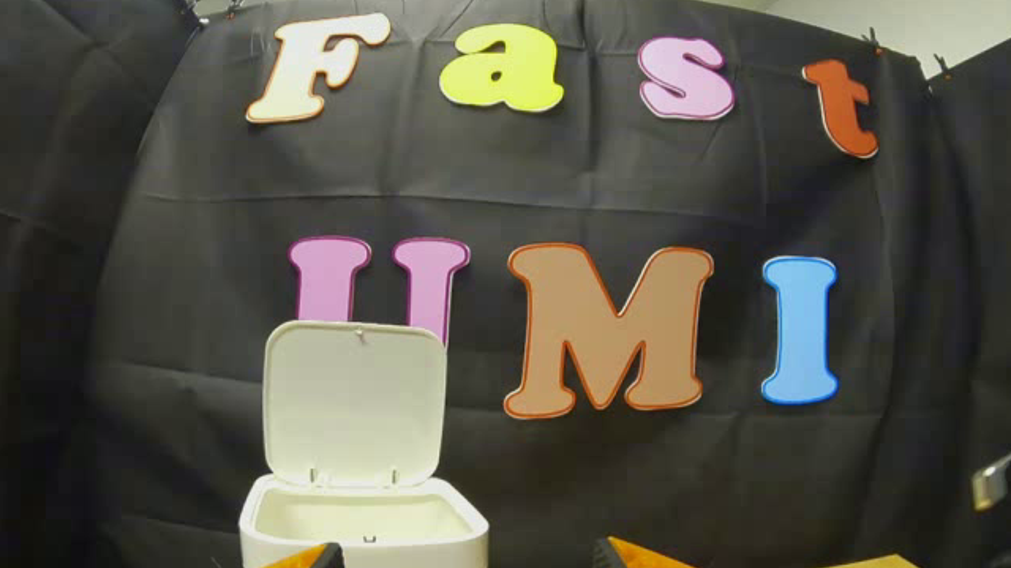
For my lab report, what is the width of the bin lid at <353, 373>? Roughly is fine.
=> Roughly 190 millimeters
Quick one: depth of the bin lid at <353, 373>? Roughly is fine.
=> Roughly 495 millimeters
